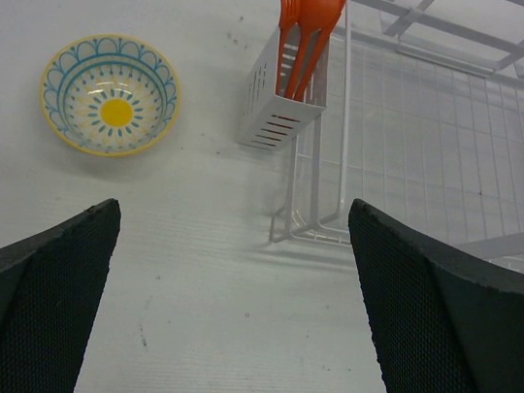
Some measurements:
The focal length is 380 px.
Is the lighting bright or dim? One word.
Dim
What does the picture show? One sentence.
A patterned bowl, a white holder with orange-red utensils and a white wire rack sit on a pale surface, with two dark gripper fingers at the bottom corners.
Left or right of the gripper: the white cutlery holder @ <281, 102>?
Right.
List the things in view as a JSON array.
["patterned bowl", "white utensil holder", "orange-red utensils", "white wire rack", "pale surface", "dark gripper fingers"]
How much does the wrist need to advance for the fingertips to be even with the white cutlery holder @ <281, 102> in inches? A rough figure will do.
7 inches.
